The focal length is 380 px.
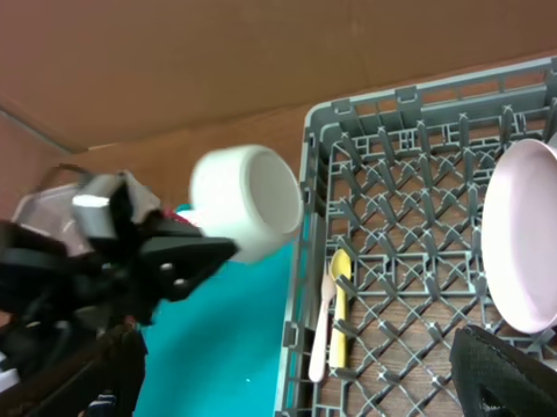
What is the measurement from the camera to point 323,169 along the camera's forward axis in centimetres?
59.7

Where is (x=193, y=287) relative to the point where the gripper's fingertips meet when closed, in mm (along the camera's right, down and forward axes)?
(-82, 39, 255)

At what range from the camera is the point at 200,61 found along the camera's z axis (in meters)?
0.690

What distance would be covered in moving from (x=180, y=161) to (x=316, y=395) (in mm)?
551

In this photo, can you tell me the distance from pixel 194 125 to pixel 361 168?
434 millimetres

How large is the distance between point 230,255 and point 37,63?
2.296 feet

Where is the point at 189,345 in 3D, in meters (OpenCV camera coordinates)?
(-0.140, 0.218, 0.604)

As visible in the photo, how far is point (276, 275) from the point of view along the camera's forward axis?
59.0 centimetres

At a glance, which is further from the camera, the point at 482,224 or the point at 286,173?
the point at 482,224

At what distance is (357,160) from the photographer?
59.2 cm

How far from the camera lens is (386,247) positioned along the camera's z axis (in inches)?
18.26

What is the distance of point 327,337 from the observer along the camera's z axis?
49.2 cm

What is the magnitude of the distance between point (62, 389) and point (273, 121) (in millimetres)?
719

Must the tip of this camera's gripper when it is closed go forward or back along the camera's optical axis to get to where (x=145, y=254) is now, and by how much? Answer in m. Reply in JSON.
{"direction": "forward", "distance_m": 0.232}

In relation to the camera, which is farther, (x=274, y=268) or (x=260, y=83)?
(x=260, y=83)

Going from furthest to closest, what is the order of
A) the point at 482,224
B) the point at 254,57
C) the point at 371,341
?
the point at 254,57, the point at 371,341, the point at 482,224

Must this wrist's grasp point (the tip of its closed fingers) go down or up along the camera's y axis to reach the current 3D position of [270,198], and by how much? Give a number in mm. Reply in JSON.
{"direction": "up", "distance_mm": 43}

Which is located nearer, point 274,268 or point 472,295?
point 472,295

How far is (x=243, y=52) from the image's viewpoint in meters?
0.654

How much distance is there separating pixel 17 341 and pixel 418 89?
1.766 ft

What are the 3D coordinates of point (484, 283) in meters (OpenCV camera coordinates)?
(0.247, 0.090, 0.438)

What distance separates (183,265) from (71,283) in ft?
0.360

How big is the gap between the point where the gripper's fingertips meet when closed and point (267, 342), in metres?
0.480

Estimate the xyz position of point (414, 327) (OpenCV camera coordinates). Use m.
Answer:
(0.172, 0.149, 0.464)

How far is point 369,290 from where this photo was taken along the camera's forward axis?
1.672 feet

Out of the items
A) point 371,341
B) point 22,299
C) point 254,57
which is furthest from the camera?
point 254,57

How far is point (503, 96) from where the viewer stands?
19.34 inches
